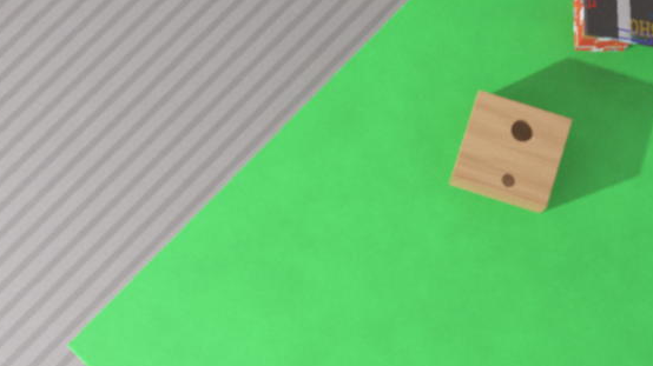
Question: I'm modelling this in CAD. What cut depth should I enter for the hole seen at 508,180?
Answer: 0.7 cm

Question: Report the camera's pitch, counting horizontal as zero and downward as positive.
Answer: 81 degrees

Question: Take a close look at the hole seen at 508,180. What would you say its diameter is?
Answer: 1.4 cm

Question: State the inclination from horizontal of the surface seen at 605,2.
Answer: 31 degrees

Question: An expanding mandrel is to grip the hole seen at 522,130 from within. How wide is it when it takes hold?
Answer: 2.3 cm

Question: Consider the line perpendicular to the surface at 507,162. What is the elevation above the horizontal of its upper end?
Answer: 90 degrees

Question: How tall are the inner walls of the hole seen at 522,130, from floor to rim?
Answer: 2.7 cm

